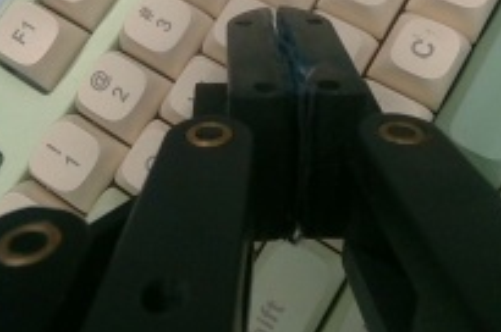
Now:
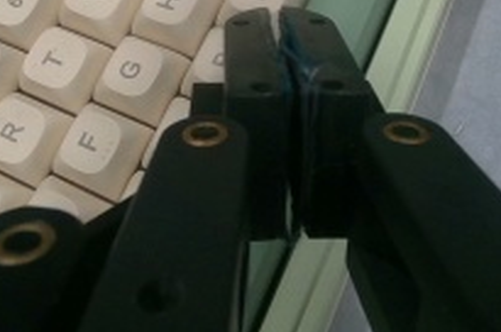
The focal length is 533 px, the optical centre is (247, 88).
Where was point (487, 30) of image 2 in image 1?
out of view
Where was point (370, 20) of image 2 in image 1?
out of view
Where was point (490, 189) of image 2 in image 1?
on the gripper
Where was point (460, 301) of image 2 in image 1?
on the gripper
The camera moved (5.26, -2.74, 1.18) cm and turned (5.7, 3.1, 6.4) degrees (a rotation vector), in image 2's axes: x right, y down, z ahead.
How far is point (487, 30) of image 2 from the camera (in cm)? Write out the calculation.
Match in image 1: out of view, so can't triangulate
Depth by eye ≈ 14.0 cm
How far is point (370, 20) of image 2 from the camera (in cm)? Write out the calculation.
Match in image 1: out of view, so can't triangulate
Depth by eye ≈ 11.9 cm
